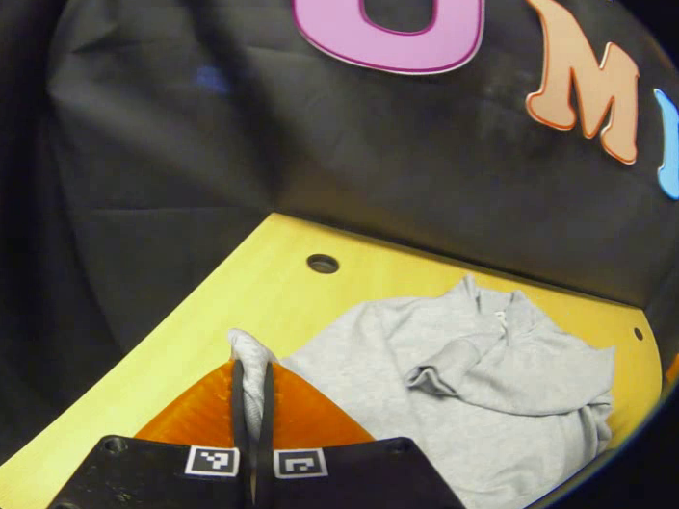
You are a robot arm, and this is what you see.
Estimate the distance between the camera and the spot at pixel x=175, y=145. (in centimetres) Just the number.
44.3
What is the distance between the spot at pixel x=271, y=465 and the spot at pixel x=25, y=399, measured point to point in centimetres? Just the number.
72.1
How far from the camera would you say the spot at pixel x=25, y=399 is in centimetres? Just the number.
31.6
Tell me: the spot at pixel x=427, y=325 or the spot at pixel x=356, y=210, which is nearer the camera?
spot at pixel x=427, y=325
Find the distance between the spot at pixel x=300, y=293 and the camera. (in centimetres) Just the number.
41.0
What's the distance from my viewpoint to the spot at pixel x=520, y=228 in centimetres? Just the number.
52.3
Quick check: how far is the spot at pixel x=300, y=293 from the spot at pixel x=427, y=325 in centimetres? Just the number.
17.8
How far do you reckon the spot at pixel x=520, y=228 is from the spot at pixel x=175, y=145 in centimetres? Just the number.
65.7
